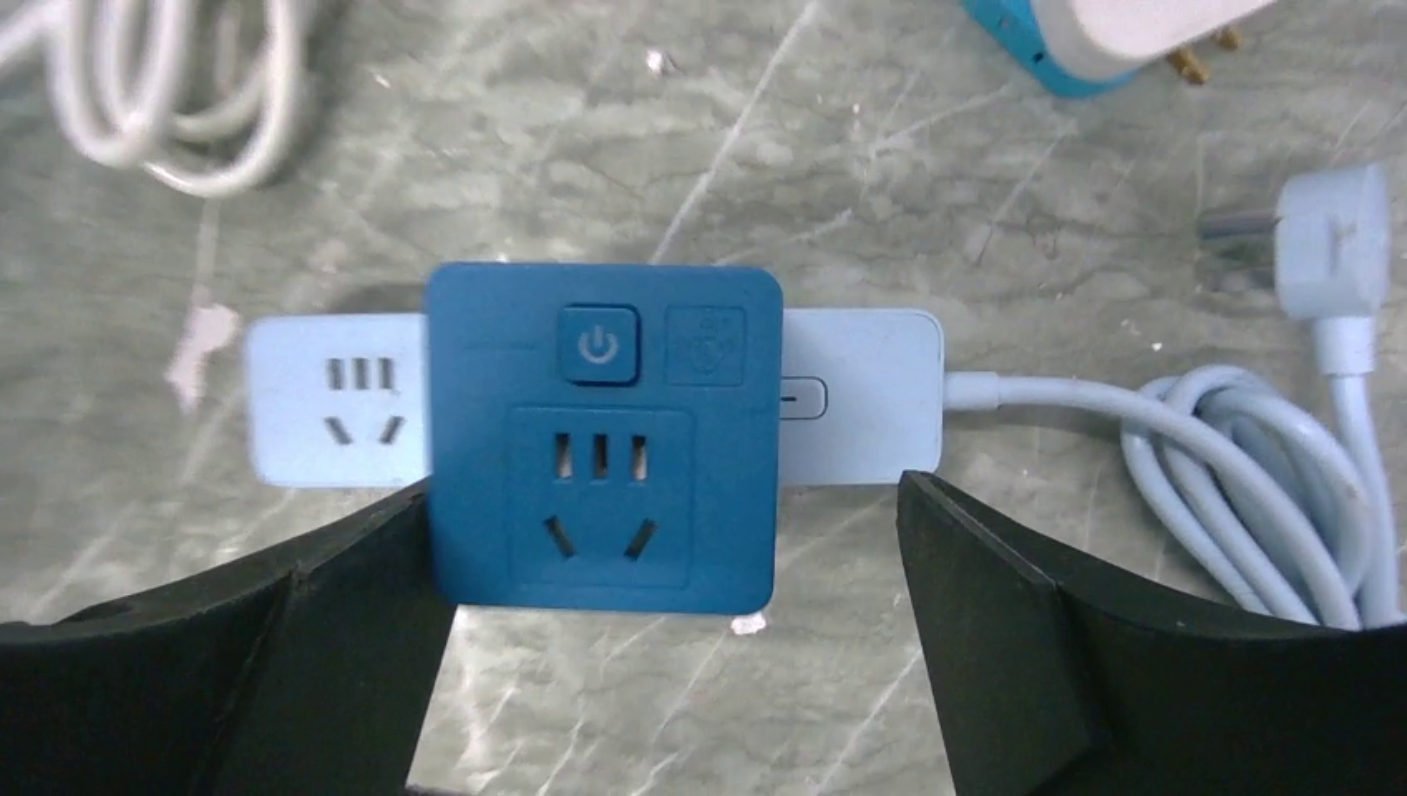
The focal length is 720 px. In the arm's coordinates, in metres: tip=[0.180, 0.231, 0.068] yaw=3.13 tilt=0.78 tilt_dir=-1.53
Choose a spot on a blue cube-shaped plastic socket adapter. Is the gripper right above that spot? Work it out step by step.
Blue cube-shaped plastic socket adapter: pixel (608, 364)
Where the gripper would land: (688, 484)
Offset right in the picture: about -0.009 m
Offset up in the picture: about 0.027 m
Picture right, in the arm's axes = (cos(yaw), sin(yaw)) = (cos(3.13), sin(3.13)) = (-1.000, 0.012)
Picture up, in the arm's axes = (-sin(yaw), cos(yaw)) = (-0.012, -1.000)
Move = offset right * picture right + offset up * picture up = -0.009 * (-1.000, 0.012) + 0.027 * (-0.012, -1.000) = (0.009, -0.027) m
New position = tip + move = (0.180, 0.231) + (0.009, -0.027) = (0.189, 0.204) m
Length of the move = sqrt(0.009^2 + (-0.027)^2) = 0.028 m
Lined up (within 0.02 m)? 0.028 >= 0.02, so no
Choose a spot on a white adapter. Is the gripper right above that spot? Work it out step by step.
White adapter: pixel (1105, 37)
Where the gripper would land: (688, 484)
Offset right in the picture: about 0.094 m
Offset up in the picture: about 0.099 m
Picture right, in the arm's axes = (cos(yaw), sin(yaw)) = (cos(3.13), sin(3.13)) = (-1.000, 0.012)
Picture up, in the arm's axes = (-sin(yaw), cos(yaw)) = (-0.012, -1.000)
Move = offset right * picture right + offset up * picture up = 0.094 * (-1.000, 0.012) + 0.099 * (-0.012, -1.000) = (-0.095, -0.098) m
New position = tip + move = (0.180, 0.231) + (-0.095, -0.098) = (0.085, 0.133) m
Length of the move = sqrt((-0.095)^2 + (-0.098)^2) = 0.136 m
Lined up (within 0.02 m)? 0.136 >= 0.02, so no
